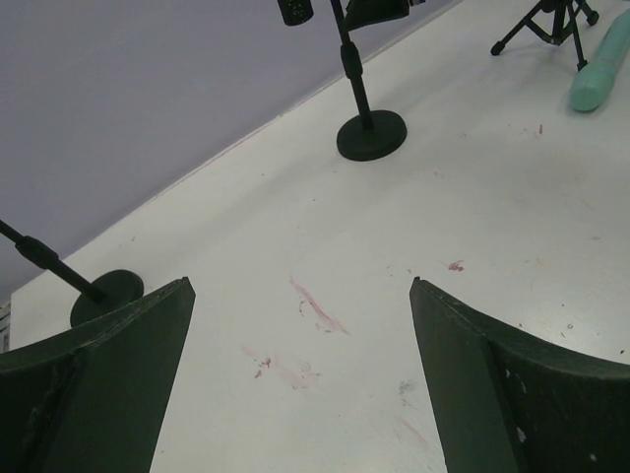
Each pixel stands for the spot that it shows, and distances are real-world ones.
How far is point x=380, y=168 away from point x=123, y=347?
roughly 0.496m

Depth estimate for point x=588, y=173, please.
It's about 0.440m away.

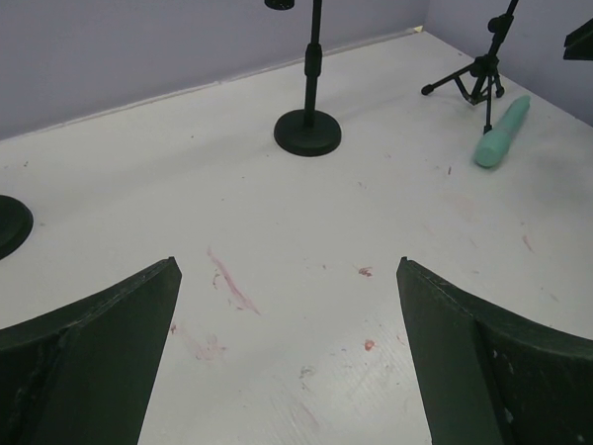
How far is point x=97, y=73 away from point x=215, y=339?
roughly 0.478m

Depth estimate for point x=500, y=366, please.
It's about 0.073m away.

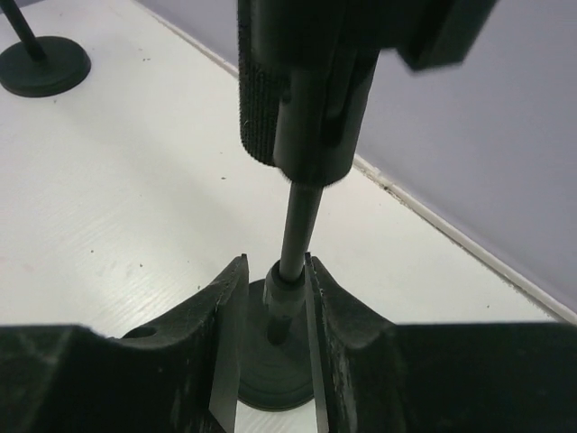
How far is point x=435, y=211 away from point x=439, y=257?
roughly 0.058m

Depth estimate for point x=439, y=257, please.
It's about 0.365m away.

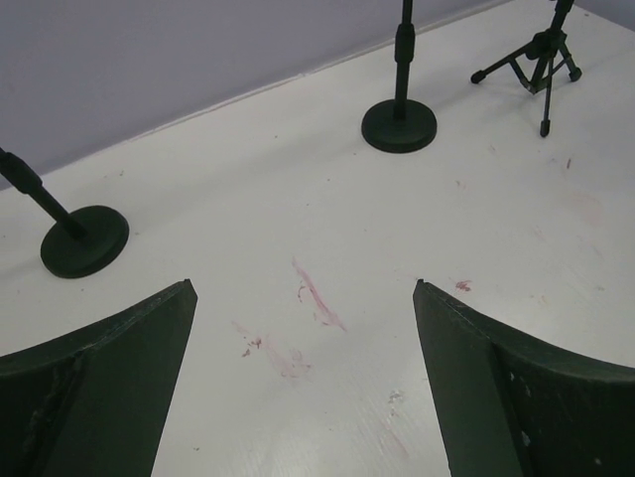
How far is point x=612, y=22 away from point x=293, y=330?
roughly 0.788m

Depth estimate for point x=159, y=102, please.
It's about 0.620m away.

